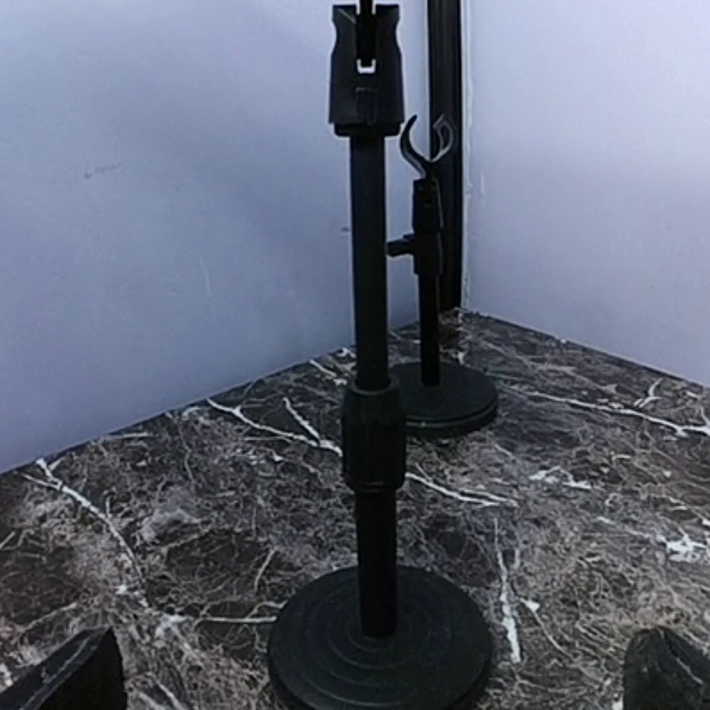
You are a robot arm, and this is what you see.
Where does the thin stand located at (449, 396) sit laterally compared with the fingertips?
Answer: 6.2 cm to the right
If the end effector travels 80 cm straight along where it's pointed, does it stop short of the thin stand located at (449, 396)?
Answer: no
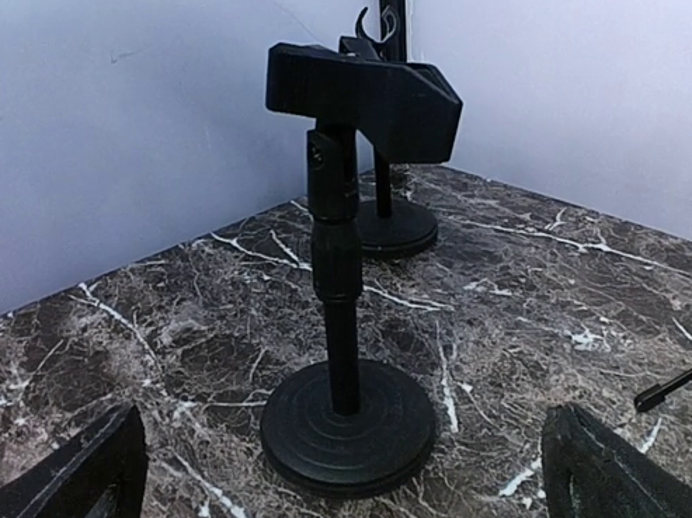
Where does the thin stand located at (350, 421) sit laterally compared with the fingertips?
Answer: 0.4 cm to the right
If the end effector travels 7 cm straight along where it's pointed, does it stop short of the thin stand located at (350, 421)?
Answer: yes
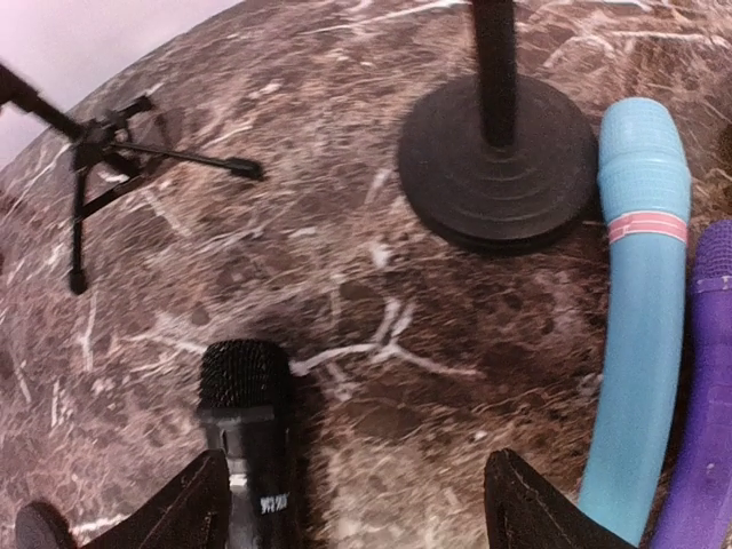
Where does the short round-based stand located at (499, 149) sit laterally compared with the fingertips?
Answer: 6.9 cm to the right
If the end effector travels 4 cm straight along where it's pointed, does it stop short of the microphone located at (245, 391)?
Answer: yes
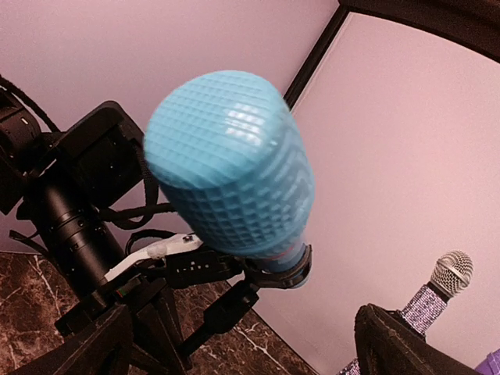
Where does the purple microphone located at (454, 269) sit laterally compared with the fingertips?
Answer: 22.6 cm to the right
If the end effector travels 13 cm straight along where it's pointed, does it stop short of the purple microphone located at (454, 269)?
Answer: no
